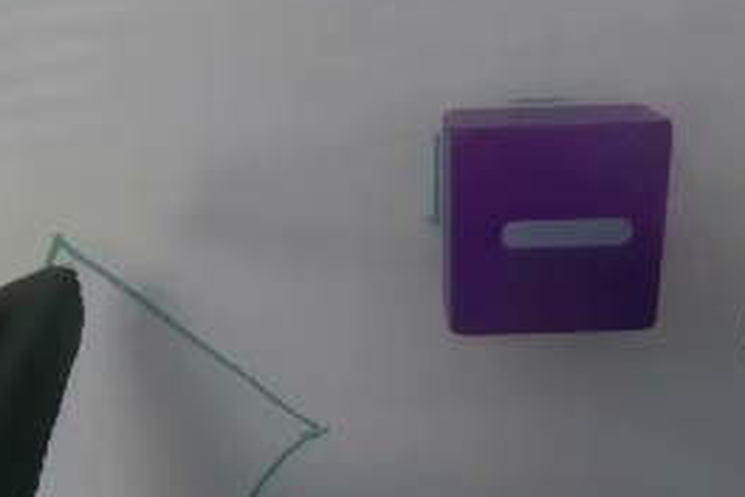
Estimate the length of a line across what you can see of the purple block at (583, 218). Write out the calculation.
Actual size ≈ 3.0 cm
Edges: (444, 218), (664, 218)
Size in the image = 664 - 444 = 220 px
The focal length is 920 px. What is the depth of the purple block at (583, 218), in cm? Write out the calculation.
Depth = focal length × actual size / size in the image = 920 × 3.0 / 220 = 12.5 cm
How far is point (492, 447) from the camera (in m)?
0.156
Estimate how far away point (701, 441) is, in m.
0.155
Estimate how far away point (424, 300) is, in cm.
14.6
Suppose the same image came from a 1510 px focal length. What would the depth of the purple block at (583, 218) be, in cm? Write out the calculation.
Depth = focal length × actual size / size in the image = 1510 × 3.0 / 220 = 20.6 cm
